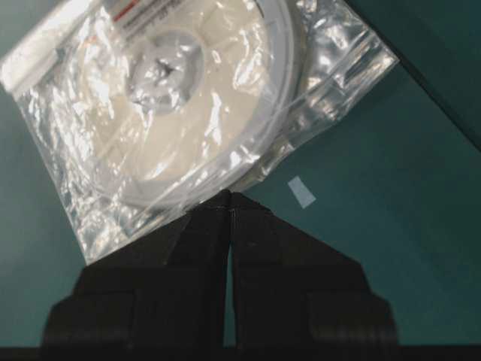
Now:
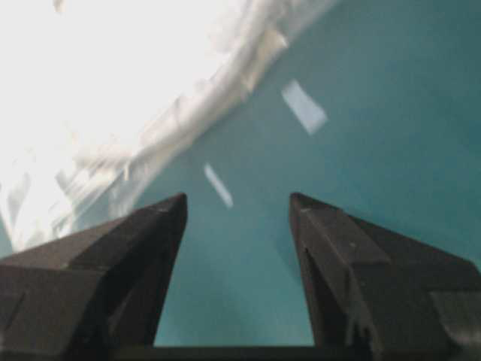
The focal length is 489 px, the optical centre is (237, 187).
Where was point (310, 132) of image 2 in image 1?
[303, 207]
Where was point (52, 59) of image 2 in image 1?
[134, 139]
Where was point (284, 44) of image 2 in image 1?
[292, 149]
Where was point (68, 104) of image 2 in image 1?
[140, 171]
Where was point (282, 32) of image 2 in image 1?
[292, 143]
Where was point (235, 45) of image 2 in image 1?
[261, 146]
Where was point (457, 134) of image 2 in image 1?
[395, 218]
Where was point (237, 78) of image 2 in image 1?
[259, 167]
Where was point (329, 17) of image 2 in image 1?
[322, 136]
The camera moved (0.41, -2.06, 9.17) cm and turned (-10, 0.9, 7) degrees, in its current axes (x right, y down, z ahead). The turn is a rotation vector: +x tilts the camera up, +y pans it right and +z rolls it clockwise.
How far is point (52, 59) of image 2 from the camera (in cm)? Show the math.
Match in image 1: (134, 139)
Lens distortion: small
Without the rotation = (134, 139) rotated by (10, -0.9, -7) degrees = (112, 64)
Parallax in x = 112 - 52 = 60 px
Pixels from centre = 112 - 237 = -125 px
Depth = (focal length * move right - pixels from centre * move ahead) / parallax = (489 * 0.41 - (-125) * 9.17) / 60 = (200.49 - (-1146.25)) / 60 = 1346.74 / 60 = 22.4 cm
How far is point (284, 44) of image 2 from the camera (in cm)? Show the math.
Match in image 1: (292, 149)
Lens distortion: small
Without the rotation = (292, 149) rotated by (10, -0.9, -7) degrees = (275, 55)
Parallax in y = 55 - 44 = 11 px
Pixels from centre = 55 - 187 = -132 px
Depth = (focal length * move down - pixels from centre * move ahead) / parallax = (489 * (-2.06) - (-132) * 9.17) / 11 = (-1007.34 - (-1210.44)) / 11 = 203.1 / 11 = 18.5 cm
